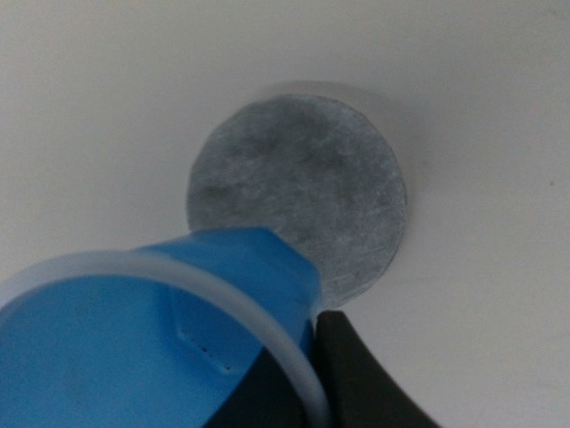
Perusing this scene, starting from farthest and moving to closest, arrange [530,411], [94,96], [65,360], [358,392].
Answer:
1. [94,96]
2. [530,411]
3. [65,360]
4. [358,392]

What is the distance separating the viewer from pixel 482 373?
0.211 metres

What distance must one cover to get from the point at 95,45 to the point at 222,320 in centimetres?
14.1

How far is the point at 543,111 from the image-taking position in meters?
0.209

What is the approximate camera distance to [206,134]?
0.225 meters

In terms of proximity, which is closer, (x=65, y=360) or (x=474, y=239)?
(x=65, y=360)

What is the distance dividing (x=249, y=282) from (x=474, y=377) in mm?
96

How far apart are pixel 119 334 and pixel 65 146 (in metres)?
0.111

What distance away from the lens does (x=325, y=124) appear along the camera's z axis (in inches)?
8.42

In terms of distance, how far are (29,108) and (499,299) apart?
8.34 inches

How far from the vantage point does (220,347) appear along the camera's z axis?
161 mm

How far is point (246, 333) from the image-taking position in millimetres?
158

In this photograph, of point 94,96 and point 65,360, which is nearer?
point 65,360

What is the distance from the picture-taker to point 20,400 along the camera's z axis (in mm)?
138

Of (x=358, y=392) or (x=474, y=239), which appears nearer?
(x=358, y=392)

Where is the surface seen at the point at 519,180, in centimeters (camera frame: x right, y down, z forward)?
(9.0, -1.3, 21.0)

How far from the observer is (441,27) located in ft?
0.702

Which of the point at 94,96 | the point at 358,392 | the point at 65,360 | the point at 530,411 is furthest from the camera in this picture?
the point at 94,96

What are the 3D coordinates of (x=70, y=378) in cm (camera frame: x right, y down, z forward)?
(-5.8, 4.4, 14.4)

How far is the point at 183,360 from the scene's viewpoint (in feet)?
0.523

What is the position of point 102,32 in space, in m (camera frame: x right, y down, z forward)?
(-0.079, -0.078, 0.231)

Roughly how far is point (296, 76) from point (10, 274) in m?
0.150

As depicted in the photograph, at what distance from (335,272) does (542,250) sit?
0.079 metres
